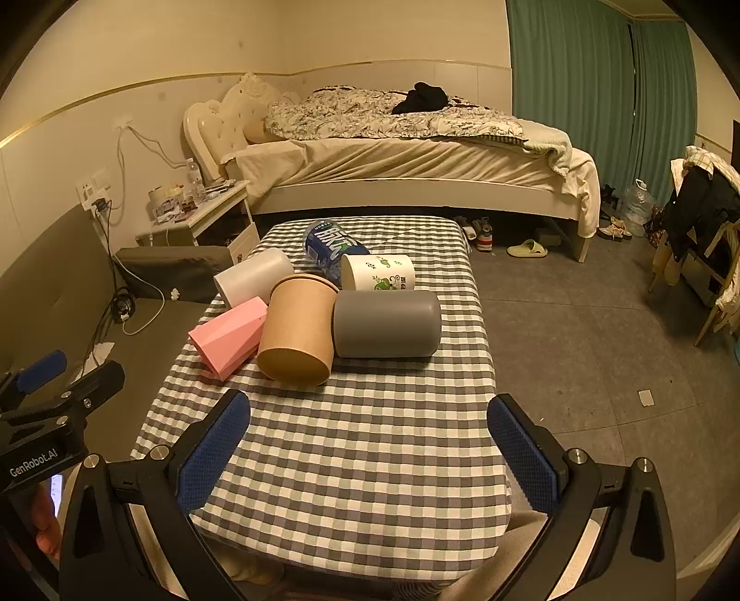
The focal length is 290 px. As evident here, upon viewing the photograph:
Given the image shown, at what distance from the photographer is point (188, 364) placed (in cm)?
31.1

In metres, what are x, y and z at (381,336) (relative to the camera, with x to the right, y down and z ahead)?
(0.011, 0.024, 0.263)

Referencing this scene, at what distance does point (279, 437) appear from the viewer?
24.1 centimetres

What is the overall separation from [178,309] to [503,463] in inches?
35.20

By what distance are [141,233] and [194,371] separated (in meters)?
1.088

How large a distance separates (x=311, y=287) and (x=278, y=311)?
42mm

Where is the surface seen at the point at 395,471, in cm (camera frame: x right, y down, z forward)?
(2.2, 13.5, 21.2)

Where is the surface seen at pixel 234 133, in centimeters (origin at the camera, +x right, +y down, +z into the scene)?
(-80.3, -105.0, 131.2)

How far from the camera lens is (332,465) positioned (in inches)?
8.65

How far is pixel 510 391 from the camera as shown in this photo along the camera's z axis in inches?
31.08

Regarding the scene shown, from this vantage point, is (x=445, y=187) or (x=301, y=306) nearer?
(x=301, y=306)

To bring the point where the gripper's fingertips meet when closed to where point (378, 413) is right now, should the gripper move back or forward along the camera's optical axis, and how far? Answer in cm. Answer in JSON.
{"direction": "forward", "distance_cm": 12.7}

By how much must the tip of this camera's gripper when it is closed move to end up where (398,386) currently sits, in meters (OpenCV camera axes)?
(0.028, 0.039, 0.147)

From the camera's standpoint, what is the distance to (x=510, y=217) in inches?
57.64

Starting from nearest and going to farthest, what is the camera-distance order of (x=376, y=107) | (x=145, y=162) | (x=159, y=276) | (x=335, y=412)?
(x=335, y=412), (x=159, y=276), (x=145, y=162), (x=376, y=107)

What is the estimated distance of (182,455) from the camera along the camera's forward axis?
61 millimetres

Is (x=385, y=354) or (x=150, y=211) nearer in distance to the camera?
(x=385, y=354)

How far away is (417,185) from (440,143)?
8.92 inches

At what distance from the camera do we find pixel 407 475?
0.208 m

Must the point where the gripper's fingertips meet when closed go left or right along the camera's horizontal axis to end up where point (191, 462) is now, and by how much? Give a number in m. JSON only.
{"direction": "left", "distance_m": 0.052}

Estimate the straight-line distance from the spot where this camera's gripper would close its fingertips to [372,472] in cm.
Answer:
13.1

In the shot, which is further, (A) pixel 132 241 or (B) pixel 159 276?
(A) pixel 132 241

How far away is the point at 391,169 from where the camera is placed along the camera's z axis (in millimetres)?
1178

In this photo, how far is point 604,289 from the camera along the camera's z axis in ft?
3.592

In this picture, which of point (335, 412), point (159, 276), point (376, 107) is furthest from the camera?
point (376, 107)

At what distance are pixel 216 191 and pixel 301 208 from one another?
44.3 cm

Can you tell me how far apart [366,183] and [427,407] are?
1172mm
